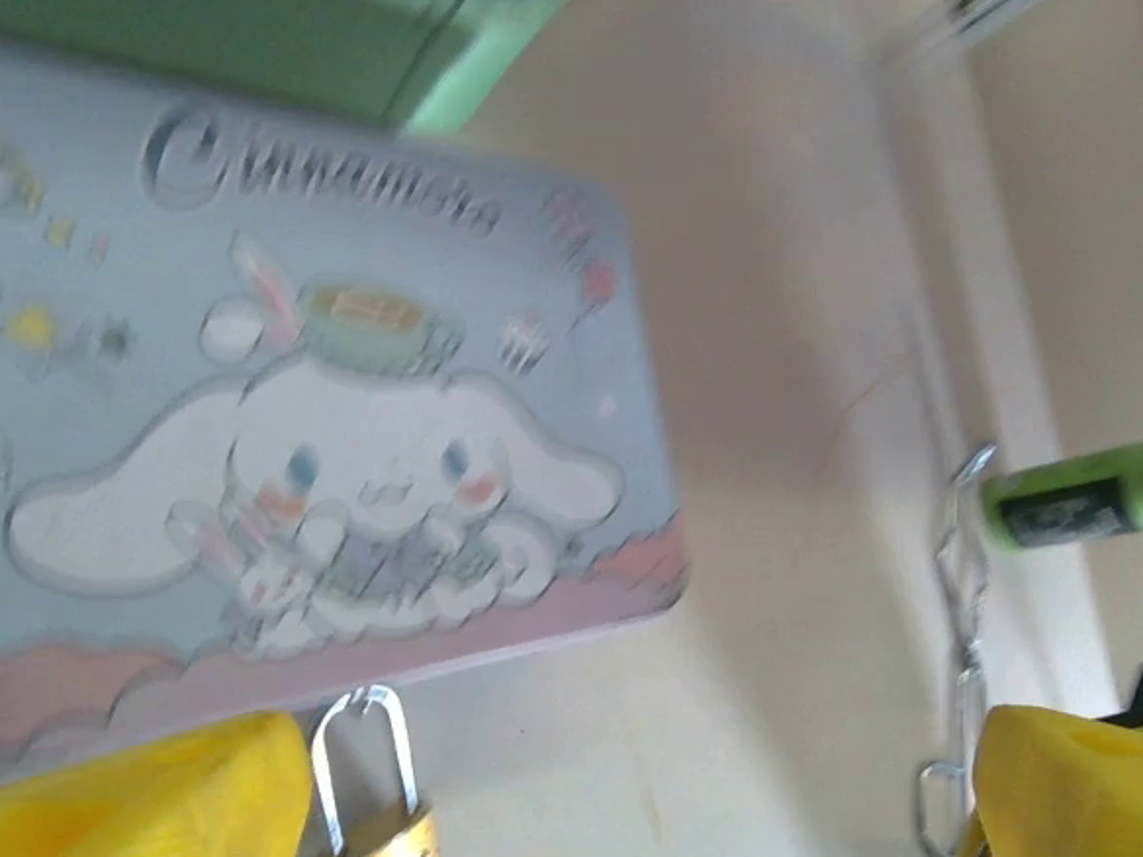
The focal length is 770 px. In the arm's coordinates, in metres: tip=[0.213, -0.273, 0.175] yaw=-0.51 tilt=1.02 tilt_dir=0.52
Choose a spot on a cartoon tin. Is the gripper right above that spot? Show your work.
Cartoon tin: pixel (314, 425)
Going straight down, the gripper lands at: (374, 743)
Gap right in the picture: about -0.020 m
Gap up in the picture: about 0.063 m
Picture right, in the arm's axes = (cos(yaw), sin(yaw)) = (cos(-0.51), sin(-0.51)) = (0.873, -0.488)
Picture up, in the arm's axes = (-sin(yaw), cos(yaw)) = (0.488, 0.873)
Move = gap right * picture right + gap up * picture up = -0.020 * (0.873, -0.488) + 0.063 * (0.488, 0.873) = (0.013, 0.065) m
Goal = tip + move = (0.213, -0.273) + (0.013, 0.065) = (0.226, -0.208) m
Length of the move = sqrt(0.013^2 + 0.065^2) = 0.066 m
Lined up (within 0.02 m)? 0.066 >= 0.02, so no
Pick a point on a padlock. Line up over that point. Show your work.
Padlock: pixel (378, 840)
Going straight down, the gripper lands at: (374, 743)
Gap right in the picture: about 0.026 m
Gap up in the picture: about -0.024 m
Picture right, in the arm's axes = (cos(yaw), sin(yaw)) = (cos(-0.51), sin(-0.51)) = (0.873, -0.488)
Picture up, in the arm's axes = (-sin(yaw), cos(yaw)) = (0.488, 0.873)
Move = gap right * picture right + gap up * picture up = 0.026 * (0.873, -0.488) + (-0.024) * (0.488, 0.873) = (0.011, -0.034) m
Goal = tip + move = (0.213, -0.273) + (0.011, -0.034) = (0.224, -0.307) m
Length of the move = sqrt(0.011^2 + (-0.034)^2) = 0.036 m
Already lined up (within 0.02 m)? 0.036 >= 0.02, so no
